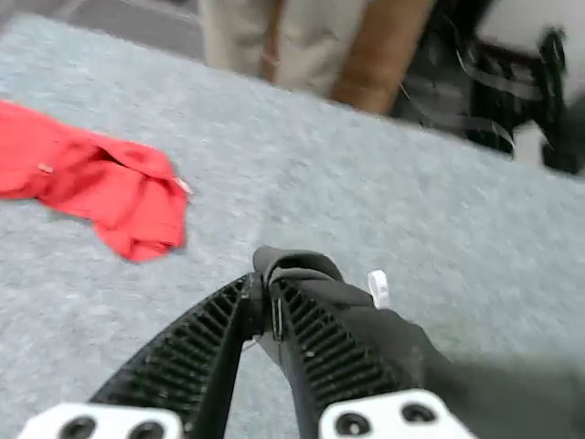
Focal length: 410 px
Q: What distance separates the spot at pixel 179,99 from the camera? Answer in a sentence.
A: The spot at pixel 179,99 lies at roughly 50.8 cm from the camera.
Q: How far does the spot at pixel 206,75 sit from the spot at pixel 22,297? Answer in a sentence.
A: The spot at pixel 22,297 and the spot at pixel 206,75 sit about 32.6 cm from each other.
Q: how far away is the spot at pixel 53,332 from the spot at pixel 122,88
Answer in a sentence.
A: The actual distance between the spot at pixel 122,88 and the spot at pixel 53,332 is close to 29.6 cm.
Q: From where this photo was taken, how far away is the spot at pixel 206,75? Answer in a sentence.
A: Looking through the camera, the spot at pixel 206,75 is about 53.0 cm away.
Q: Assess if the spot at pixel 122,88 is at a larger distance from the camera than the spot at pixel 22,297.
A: yes
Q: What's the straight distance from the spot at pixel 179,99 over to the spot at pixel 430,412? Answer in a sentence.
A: Taking depth into account, the spot at pixel 179,99 and the spot at pixel 430,412 are 49.2 cm apart.
